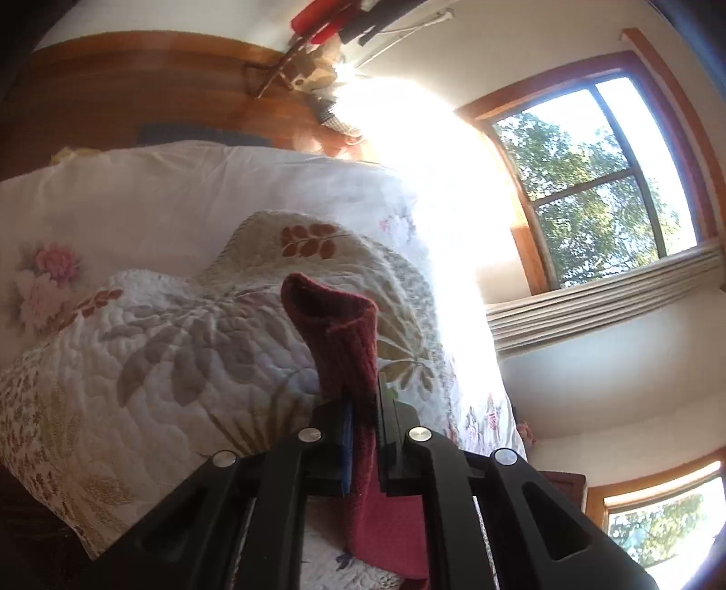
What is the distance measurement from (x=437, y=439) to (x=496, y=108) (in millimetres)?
2130

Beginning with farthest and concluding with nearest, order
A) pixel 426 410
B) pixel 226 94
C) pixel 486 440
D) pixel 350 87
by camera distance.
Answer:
pixel 350 87 > pixel 226 94 > pixel 486 440 > pixel 426 410

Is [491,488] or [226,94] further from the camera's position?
[226,94]

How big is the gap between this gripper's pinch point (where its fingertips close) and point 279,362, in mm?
88

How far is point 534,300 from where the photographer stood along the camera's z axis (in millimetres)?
1526

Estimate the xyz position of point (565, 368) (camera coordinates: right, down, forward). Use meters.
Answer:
(1.453, 0.431, 1.583)

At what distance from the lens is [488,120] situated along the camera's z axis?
1.516 meters

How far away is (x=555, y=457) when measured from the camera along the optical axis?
5.151 ft

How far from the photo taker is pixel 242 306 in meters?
0.222

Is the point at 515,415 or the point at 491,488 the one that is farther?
the point at 515,415

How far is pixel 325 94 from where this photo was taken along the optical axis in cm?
170.9

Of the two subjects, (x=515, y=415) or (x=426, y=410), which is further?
(x=515, y=415)

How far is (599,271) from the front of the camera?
4.615 ft

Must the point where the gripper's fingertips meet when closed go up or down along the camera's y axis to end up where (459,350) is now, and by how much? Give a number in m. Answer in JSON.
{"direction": "down", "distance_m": 0.128}

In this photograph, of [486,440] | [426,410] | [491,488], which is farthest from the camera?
[486,440]

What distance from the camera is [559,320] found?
1454mm

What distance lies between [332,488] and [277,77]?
91.29 inches

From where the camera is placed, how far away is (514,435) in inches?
49.81

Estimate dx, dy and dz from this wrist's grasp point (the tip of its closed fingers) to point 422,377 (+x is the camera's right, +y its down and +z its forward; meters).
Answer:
(0.070, 0.046, 0.187)

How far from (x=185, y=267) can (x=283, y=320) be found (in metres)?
0.240

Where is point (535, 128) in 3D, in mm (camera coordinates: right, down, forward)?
(1232, -1288, 1386)

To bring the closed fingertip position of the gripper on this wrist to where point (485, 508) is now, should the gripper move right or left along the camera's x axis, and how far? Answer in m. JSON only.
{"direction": "right", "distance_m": 0.034}

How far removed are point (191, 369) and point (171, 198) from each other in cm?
34.8

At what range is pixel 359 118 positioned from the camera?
1.839m

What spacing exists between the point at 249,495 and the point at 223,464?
0.038ft

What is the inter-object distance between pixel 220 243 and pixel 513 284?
1778 mm

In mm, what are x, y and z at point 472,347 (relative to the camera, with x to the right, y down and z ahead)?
(479, 169, 1146)
